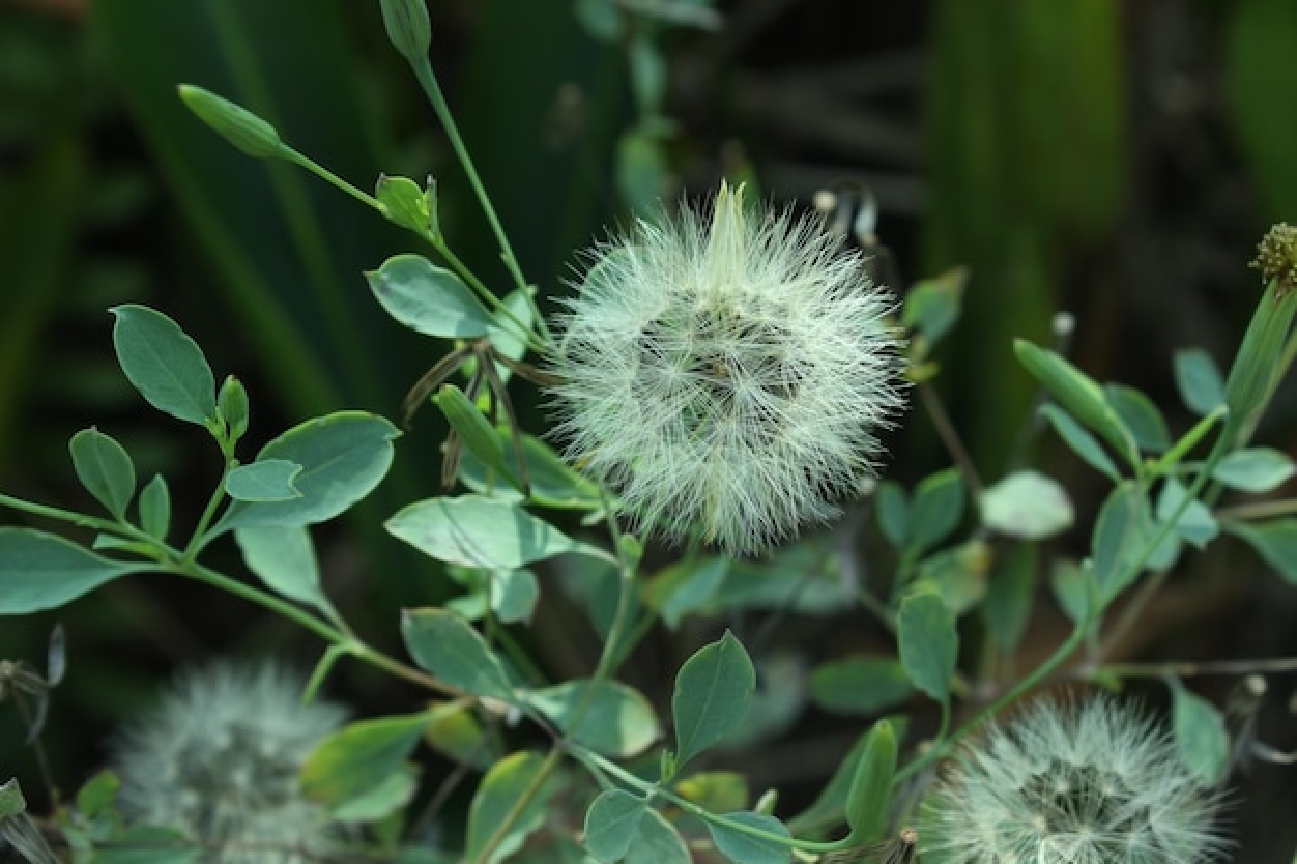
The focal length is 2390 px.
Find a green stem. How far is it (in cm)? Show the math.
Position in the image: (473, 179)
Edges: (417, 59), (548, 340)
Size in pixels = √((548 - 417)² + (340 - 59)²) = 310 px
Actual size ≈ 4.0 cm
Distance from the camera = focal length × actual size / size in pixels = 2390 × 4.0 / 310 = 30.8 cm
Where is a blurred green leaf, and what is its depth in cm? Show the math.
Position in the image: (324, 471)
Edges: (214, 533), (392, 425)
Size in pixels = √((392 - 214)² + (533 - 425)²) = 208 px
Actual size ≈ 2.6 cm
Distance from the camera = focal length × actual size / size in pixels = 2390 × 2.6 / 208 = 29.9 cm
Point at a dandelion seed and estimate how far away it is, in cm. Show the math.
Position in the image: (726, 376)
Edges: (568, 305), (879, 446)
Size in pixels = √((879 - 568)² + (446 - 305)²) = 341 px
Actual size ≈ 4.2 cm
Distance from the camera = focal length × actual size / size in pixels = 2390 × 4.2 / 341 = 29.4 cm
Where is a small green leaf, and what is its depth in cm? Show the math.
Position in the image: (481, 533)
Edges: (388, 521), (606, 554)
Size in pixels = √((606 - 388)² + (554 - 521)²) = 220 px
Actual size ≈ 2.8 cm
Distance from the camera = focal length × actual size / size in pixels = 2390 × 2.8 / 220 = 30.4 cm
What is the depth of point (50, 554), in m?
0.30
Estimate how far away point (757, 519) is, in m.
0.29
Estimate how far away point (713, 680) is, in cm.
28.8
